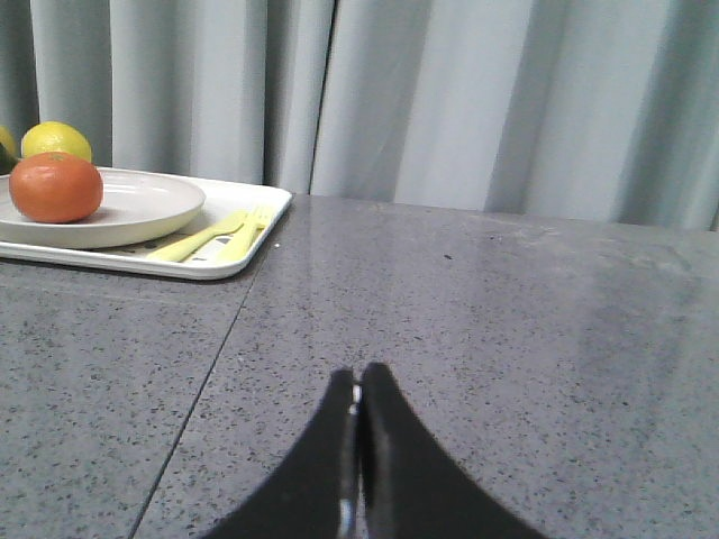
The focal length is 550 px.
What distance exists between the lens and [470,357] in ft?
1.167

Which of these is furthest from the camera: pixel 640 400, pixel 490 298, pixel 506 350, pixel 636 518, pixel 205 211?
pixel 205 211

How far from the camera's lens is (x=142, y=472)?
9.30 inches

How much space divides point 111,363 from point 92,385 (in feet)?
0.070

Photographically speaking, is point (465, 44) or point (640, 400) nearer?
point (640, 400)

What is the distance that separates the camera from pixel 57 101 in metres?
0.689

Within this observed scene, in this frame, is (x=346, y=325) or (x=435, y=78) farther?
(x=435, y=78)

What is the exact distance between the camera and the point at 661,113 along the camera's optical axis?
68.7 centimetres

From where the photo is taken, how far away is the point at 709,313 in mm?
465

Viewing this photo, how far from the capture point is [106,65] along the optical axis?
681 mm

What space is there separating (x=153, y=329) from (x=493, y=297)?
26.2 cm

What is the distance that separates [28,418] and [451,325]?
0.855ft

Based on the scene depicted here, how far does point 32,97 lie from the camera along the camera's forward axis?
692 mm

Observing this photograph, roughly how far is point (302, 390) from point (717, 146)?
0.649 meters

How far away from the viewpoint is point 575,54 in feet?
2.160

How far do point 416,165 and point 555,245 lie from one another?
0.209m

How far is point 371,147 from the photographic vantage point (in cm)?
71.0

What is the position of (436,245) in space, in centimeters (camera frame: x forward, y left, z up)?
(56.5, -8.2, 1.1)

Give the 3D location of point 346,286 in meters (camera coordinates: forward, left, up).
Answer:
(0.442, 0.008, -0.024)

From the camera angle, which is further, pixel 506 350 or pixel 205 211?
pixel 205 211

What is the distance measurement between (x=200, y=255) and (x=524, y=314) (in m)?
0.265

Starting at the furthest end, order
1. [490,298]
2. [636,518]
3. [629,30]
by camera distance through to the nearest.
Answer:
[629,30] → [490,298] → [636,518]

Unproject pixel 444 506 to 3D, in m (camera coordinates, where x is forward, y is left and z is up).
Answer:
(0.066, -0.010, -0.030)
